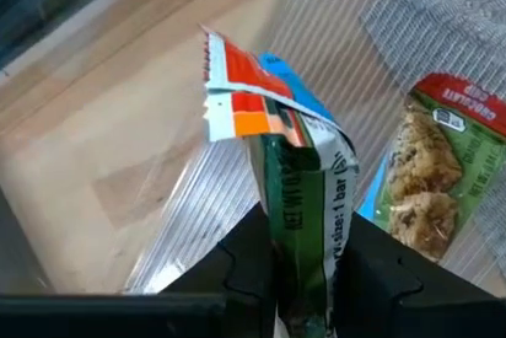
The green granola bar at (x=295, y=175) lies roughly 46 mm from the fingertips.
